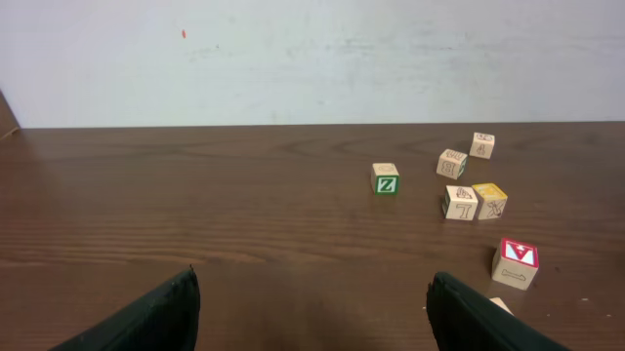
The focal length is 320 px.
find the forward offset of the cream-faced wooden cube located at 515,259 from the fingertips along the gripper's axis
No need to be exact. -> about 15 cm
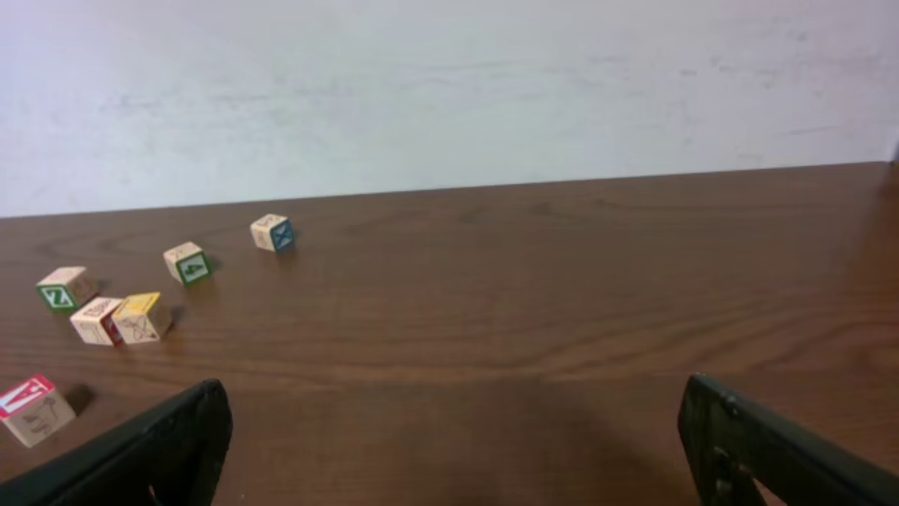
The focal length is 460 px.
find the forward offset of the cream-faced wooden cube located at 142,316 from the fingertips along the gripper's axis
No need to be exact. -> about 24 cm
